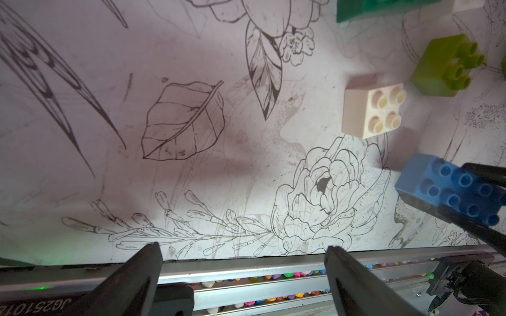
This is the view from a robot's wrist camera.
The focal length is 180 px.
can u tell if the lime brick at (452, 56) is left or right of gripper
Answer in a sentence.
To reach the lime brick at (452, 56), the hand has to go right.
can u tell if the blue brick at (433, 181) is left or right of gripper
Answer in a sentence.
To reach the blue brick at (433, 181), the hand has to go right.
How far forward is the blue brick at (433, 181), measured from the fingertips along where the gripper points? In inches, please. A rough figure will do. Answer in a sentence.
In the gripper's forward direction, the gap from the tips to the blue brick at (433, 181) measures 2 in.
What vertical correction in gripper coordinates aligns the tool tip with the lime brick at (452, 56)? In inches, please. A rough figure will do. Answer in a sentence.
The TCP, moving up or down in the gripper's frame to center on the lime brick at (452, 56), needs to go 4 in up.
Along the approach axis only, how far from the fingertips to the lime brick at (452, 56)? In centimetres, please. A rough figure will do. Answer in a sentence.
Ignoring sideways offset, the lime brick at (452, 56) is ahead of the fingertips along the gripper's pointing direction by 8 cm.
